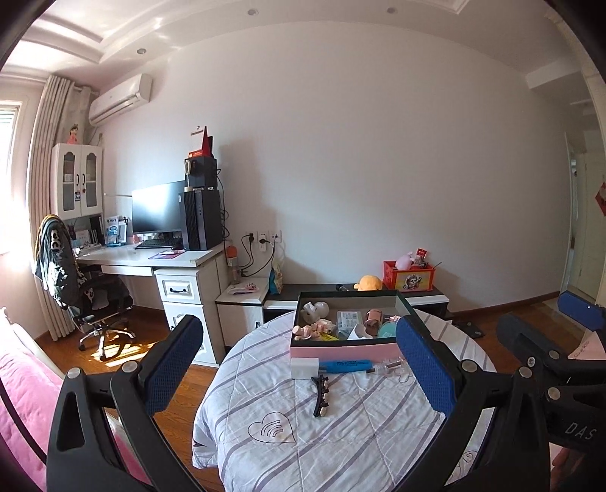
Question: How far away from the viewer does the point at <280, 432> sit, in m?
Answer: Around 0.254 m.

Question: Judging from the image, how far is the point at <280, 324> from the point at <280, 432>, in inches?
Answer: My estimate is 12.4 in.

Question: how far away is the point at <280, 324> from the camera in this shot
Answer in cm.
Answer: Depth: 56.0 cm.

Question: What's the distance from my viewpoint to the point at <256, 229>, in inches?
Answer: It's roughly 63.8 in from the lens.

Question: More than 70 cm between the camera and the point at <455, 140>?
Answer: Yes.

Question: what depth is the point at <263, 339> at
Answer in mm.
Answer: Maybe 497 mm.

